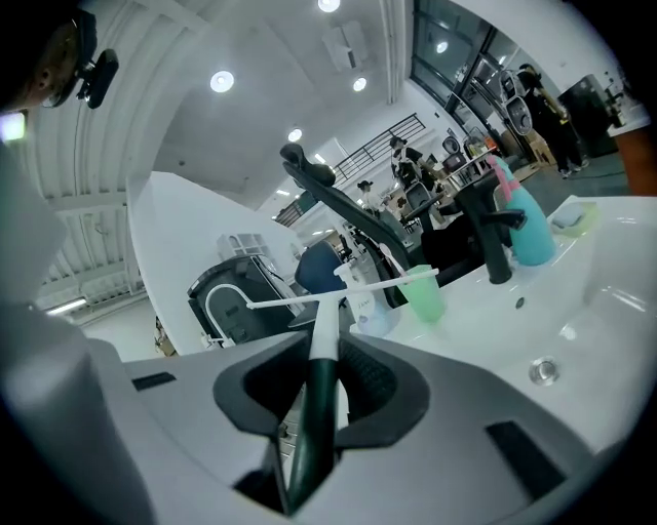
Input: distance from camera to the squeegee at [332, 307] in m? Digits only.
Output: 0.13
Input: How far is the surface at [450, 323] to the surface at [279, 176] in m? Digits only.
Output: 6.73
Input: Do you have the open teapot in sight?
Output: No
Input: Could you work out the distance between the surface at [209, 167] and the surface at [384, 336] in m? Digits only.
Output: 5.85
